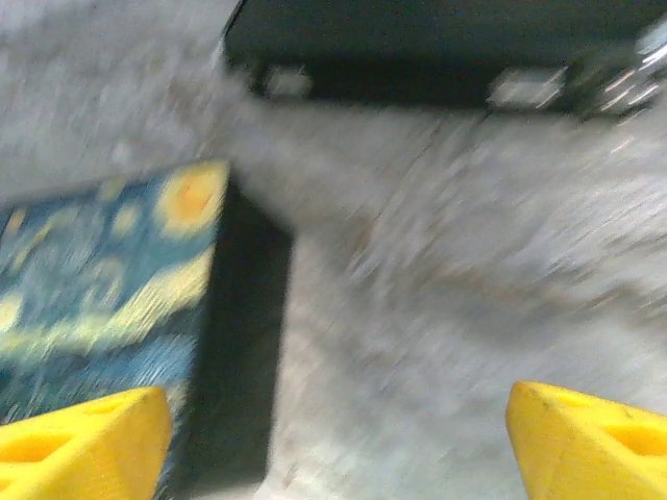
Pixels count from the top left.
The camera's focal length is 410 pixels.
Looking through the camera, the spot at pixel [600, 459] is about 63 millimeters away.
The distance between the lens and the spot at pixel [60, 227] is 259 millimeters.
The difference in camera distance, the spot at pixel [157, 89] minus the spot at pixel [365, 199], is 154 millimeters.
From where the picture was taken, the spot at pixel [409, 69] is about 227 millimeters away.
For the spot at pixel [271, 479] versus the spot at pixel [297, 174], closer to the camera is the spot at pixel [271, 479].
